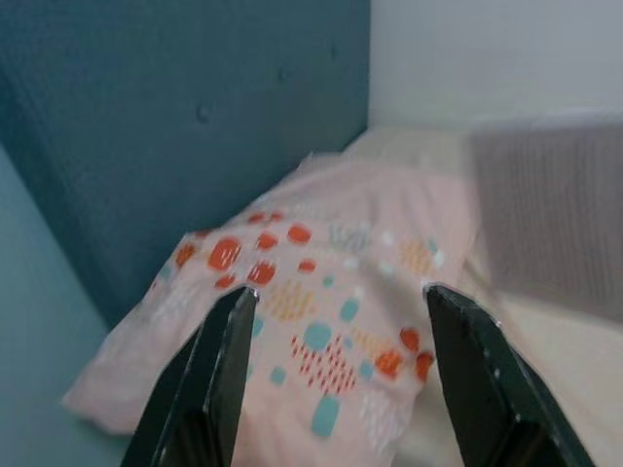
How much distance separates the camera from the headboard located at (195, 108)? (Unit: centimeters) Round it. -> 56 centimeters
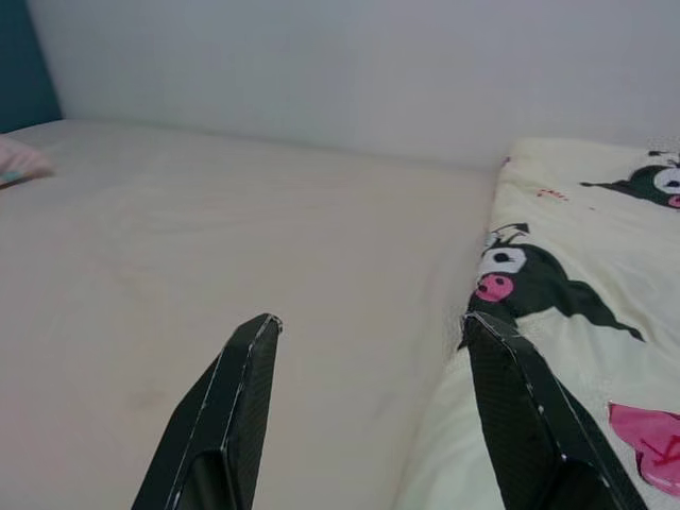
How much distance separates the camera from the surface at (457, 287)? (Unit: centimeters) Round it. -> 57 centimeters
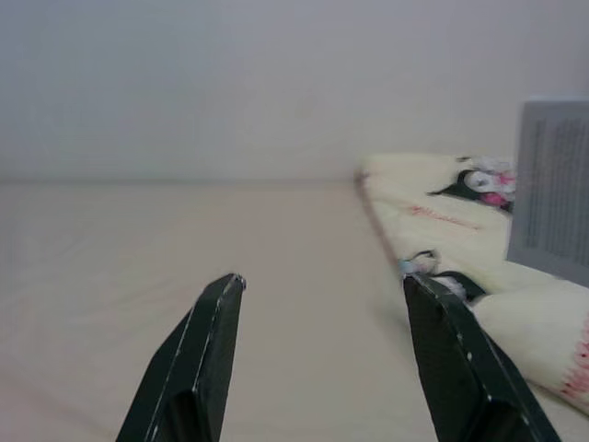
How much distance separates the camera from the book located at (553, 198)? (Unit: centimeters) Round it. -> 30 centimeters
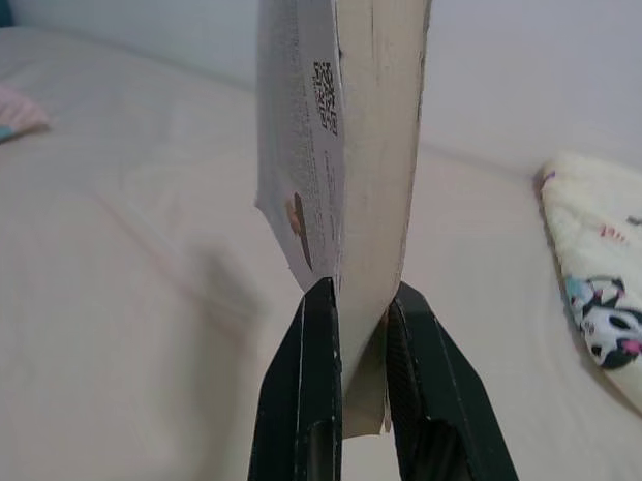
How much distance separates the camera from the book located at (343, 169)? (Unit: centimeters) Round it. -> 8 centimeters
